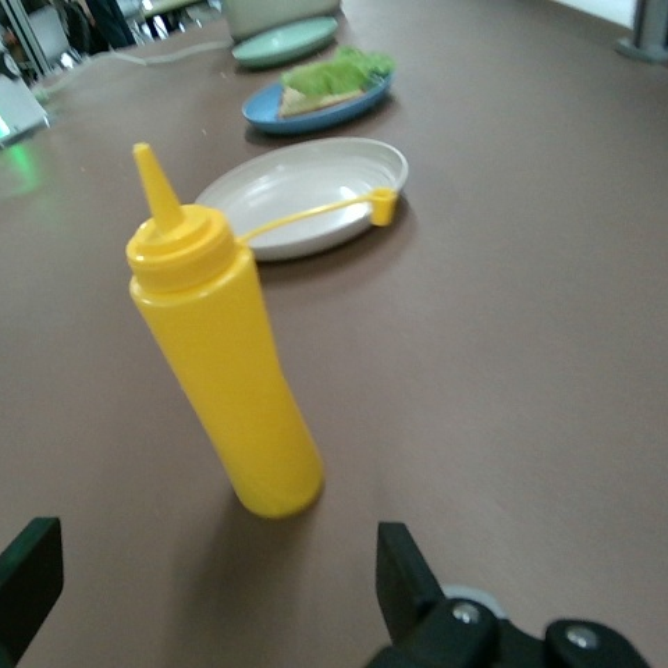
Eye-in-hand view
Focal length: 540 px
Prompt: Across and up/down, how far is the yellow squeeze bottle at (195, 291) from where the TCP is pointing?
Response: 0.010 m to the left, 0.072 m up

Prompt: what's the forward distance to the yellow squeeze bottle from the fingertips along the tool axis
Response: 0.024 m

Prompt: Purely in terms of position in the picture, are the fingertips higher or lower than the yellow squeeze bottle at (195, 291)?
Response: lower

